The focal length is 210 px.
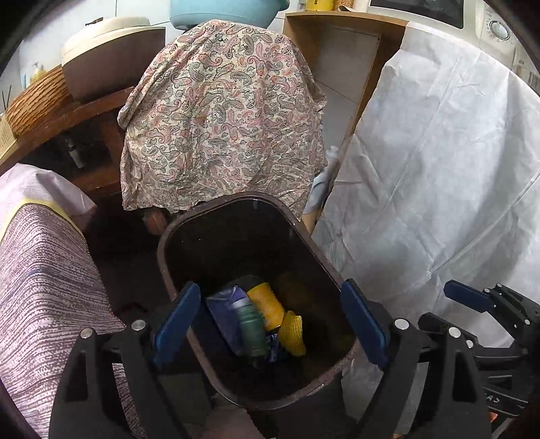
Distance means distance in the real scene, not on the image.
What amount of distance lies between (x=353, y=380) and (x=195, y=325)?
1.727ft

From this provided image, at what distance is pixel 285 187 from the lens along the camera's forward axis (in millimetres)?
670

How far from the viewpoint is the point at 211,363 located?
0.19 metres

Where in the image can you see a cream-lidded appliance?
(105, 51)

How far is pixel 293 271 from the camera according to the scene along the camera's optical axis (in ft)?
1.17

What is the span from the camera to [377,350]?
6.4 centimetres

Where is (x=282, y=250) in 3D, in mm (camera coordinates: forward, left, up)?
(367, -20, -43)

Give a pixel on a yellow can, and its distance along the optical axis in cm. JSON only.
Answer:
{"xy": [267, 304], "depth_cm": 46.2}

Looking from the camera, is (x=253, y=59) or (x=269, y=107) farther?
(x=269, y=107)

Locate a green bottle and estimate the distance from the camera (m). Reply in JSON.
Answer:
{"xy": [251, 328], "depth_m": 0.409}

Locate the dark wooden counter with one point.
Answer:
(68, 125)

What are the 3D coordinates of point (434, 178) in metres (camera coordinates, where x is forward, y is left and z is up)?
(0.227, -0.239, 0.071)

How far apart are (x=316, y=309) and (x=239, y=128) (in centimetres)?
42.0

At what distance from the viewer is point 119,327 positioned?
0.392 ft

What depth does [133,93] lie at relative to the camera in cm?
27.7

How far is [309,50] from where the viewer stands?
65.6 cm

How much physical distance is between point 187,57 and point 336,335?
56.6cm

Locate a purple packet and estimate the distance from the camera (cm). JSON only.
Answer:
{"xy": [223, 314], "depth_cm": 42.5}

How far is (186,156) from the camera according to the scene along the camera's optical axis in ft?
1.49

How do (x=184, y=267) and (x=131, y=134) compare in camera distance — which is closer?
(x=184, y=267)

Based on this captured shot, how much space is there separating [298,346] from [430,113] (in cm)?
47.7
